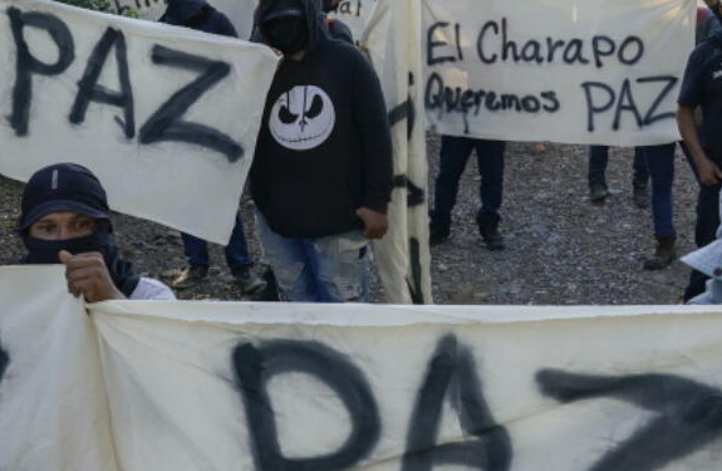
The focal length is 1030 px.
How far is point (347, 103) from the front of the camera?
14.6 feet

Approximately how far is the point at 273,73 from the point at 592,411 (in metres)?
2.61

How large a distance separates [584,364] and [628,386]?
0.33 ft

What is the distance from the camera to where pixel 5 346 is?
2.70 m

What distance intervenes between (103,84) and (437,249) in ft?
11.2

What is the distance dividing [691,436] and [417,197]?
3.36 m

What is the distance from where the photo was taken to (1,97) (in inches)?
185

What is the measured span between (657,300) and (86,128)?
144 inches

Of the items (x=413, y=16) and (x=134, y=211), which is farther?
(x=413, y=16)

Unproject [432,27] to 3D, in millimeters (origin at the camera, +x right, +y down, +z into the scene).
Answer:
(511, -1493, 7385)

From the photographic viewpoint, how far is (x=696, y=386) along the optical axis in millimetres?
2169

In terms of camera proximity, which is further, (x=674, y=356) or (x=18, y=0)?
(x=18, y=0)

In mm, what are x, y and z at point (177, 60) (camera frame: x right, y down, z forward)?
(-838, -797, 4677)

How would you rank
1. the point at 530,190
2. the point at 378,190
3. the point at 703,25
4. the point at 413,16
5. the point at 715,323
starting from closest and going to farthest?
the point at 715,323
the point at 378,190
the point at 413,16
the point at 703,25
the point at 530,190

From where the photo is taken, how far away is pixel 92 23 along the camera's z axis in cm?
473

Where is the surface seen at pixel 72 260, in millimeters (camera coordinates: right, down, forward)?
(-725, 63, 2560)

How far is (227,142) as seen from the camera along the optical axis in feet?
15.1

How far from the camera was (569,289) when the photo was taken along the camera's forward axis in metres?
6.75

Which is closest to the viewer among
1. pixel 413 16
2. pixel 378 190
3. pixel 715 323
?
pixel 715 323

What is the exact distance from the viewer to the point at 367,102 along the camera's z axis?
4424 mm

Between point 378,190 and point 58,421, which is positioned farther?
point 378,190

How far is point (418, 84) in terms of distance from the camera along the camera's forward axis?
5.67 meters

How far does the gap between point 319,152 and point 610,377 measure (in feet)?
7.90
